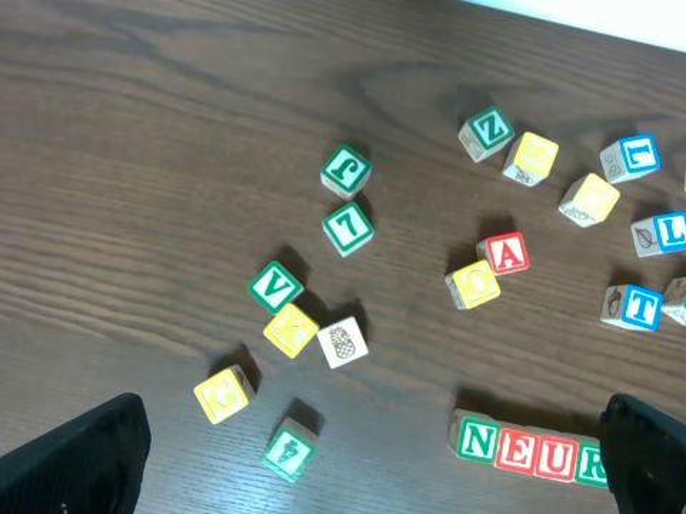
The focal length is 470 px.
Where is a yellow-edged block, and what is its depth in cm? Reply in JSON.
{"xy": [225, 391], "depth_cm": 33.5}
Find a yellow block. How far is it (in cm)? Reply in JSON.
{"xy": [290, 329], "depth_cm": 34.3}
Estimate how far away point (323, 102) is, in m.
0.399
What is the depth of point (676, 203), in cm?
40.7
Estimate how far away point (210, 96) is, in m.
0.394
